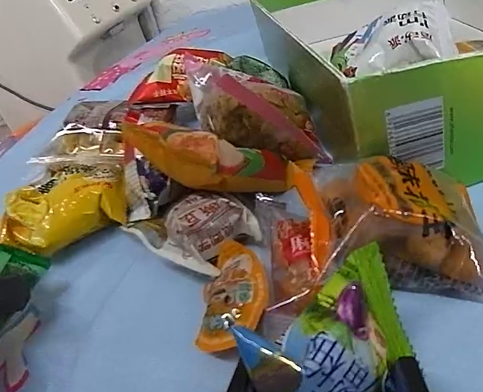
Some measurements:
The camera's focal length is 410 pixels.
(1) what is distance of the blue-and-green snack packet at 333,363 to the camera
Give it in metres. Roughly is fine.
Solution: 0.09 metres
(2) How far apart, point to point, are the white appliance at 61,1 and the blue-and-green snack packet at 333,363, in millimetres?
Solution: 788 millimetres
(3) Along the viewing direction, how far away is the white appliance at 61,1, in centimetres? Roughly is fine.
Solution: 66 centimetres
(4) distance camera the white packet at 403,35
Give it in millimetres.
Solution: 213 millimetres
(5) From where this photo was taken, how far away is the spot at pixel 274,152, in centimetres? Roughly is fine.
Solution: 21 centimetres
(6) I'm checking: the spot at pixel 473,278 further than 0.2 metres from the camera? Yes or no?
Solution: no
